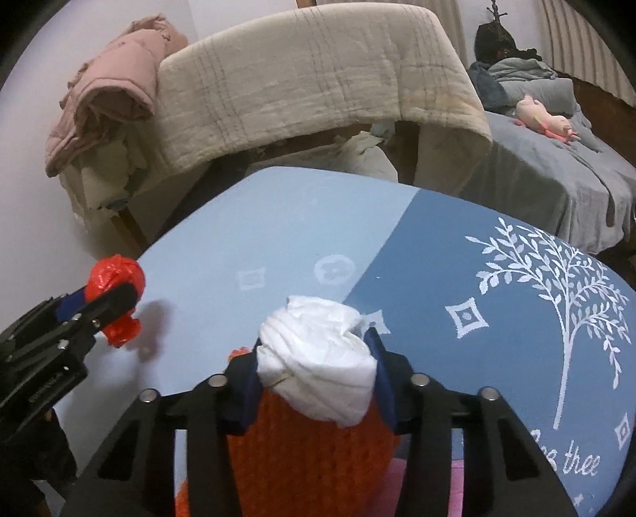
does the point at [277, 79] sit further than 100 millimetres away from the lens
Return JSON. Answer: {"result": true}
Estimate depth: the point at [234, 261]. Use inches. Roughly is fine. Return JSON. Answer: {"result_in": 9}
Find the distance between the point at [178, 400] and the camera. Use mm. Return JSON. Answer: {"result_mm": 68}
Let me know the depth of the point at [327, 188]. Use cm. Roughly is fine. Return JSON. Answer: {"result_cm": 28}
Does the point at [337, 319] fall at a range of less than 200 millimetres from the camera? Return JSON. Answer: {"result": true}
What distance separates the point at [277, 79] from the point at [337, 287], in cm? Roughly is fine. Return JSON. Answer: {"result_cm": 40}
